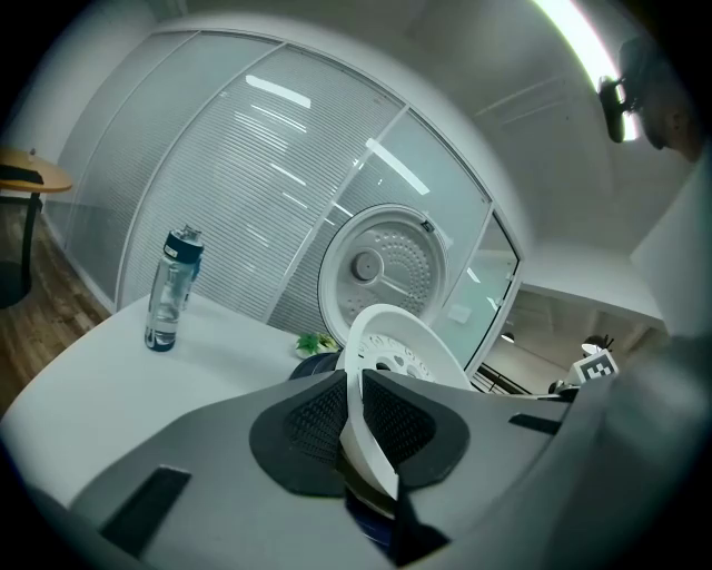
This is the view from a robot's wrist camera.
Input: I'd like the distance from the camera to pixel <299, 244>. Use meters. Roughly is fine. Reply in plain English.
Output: Pixel <299, 244> sits 0.87 meters from the camera.
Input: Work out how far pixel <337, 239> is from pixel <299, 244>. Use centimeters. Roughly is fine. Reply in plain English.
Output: Measured in 3D, the distance from pixel <337, 239> to pixel <299, 244> is 72 centimeters.
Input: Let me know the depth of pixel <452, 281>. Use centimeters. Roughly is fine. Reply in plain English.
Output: Pixel <452, 281> appears at a camera distance of 122 centimeters.
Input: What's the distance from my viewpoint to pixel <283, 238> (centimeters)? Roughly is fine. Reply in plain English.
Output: Pixel <283, 238> appears at a camera distance of 84 centimeters.
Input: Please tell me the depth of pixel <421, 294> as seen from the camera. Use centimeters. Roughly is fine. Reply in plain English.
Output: Looking through the camera, pixel <421, 294> is about 32 centimeters away.
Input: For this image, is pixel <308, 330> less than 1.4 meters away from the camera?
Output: Yep.
